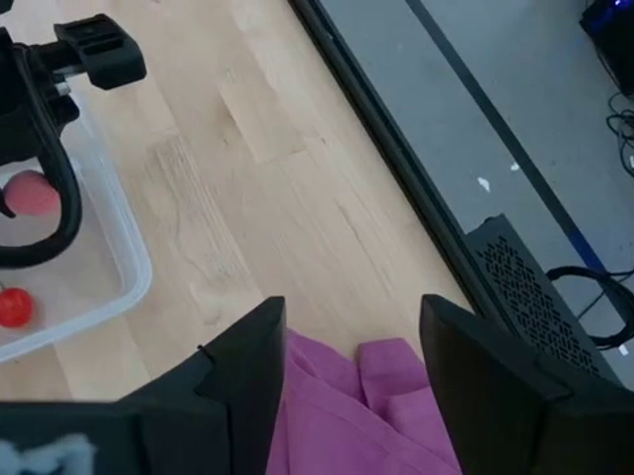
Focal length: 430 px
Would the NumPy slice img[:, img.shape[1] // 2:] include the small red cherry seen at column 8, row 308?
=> No
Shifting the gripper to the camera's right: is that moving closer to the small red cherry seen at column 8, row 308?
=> No
